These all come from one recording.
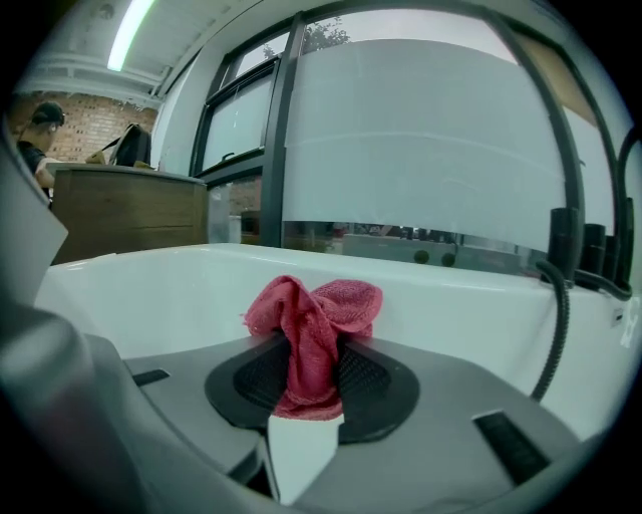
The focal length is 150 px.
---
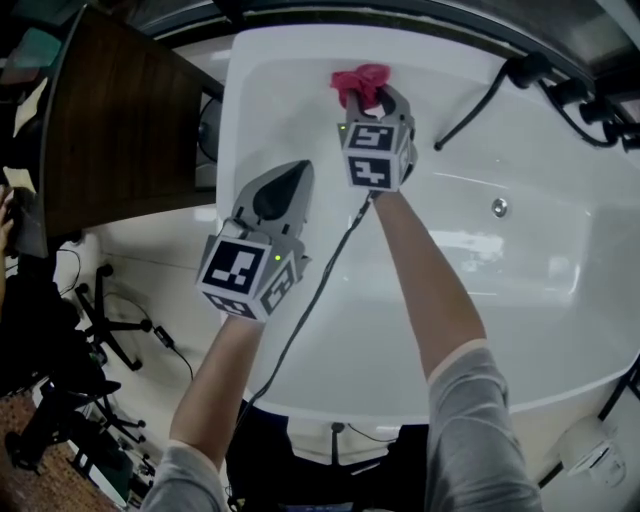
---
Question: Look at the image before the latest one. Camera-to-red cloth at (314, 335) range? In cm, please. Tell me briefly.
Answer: I'd estimate 8.4 cm.

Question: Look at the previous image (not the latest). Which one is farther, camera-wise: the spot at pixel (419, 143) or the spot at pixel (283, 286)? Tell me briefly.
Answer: The spot at pixel (419, 143), I'd say.

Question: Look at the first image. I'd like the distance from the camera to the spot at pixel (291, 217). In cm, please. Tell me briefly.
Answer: That's 67.0 cm.

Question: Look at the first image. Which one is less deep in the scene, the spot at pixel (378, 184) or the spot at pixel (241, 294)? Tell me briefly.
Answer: Should be the spot at pixel (241, 294).

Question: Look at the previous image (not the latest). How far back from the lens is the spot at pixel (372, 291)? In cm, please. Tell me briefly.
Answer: Estimated at 9.5 cm.

